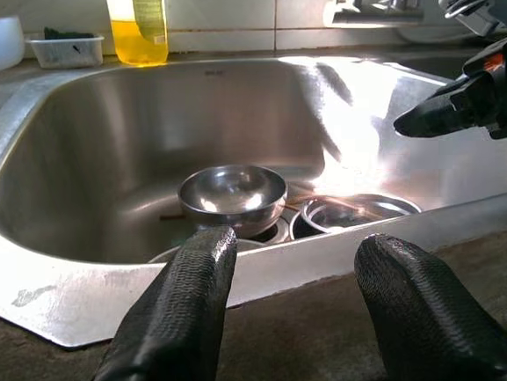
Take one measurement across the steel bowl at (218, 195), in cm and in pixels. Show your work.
Physical span ~ 14.6 cm
Edges: (180, 188), (283, 208)
Span in pixels = sqrt((283 - 180)**2 + (208 - 188)**2) = 105 px
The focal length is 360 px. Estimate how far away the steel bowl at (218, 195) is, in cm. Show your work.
Distance from the camera = focal length * physical span / span in pixels = 360 * 14.6 / 105 = 50.1 cm
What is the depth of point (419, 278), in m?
0.072
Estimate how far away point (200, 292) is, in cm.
7.0
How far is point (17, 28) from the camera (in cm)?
41.6
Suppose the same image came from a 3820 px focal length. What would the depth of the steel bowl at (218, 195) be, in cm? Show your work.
Distance from the camera = focal length * physical span / span in pixels = 3820 * 14.6 / 105 = 531.2 cm
